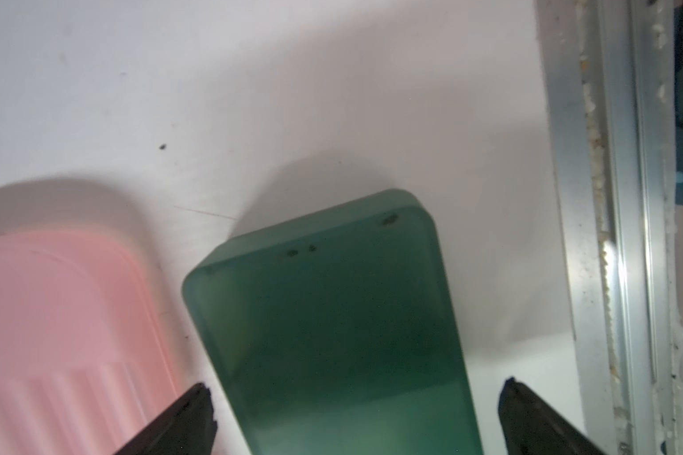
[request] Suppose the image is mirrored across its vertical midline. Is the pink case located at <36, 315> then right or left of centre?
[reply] right
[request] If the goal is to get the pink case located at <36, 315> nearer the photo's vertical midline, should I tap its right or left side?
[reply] left
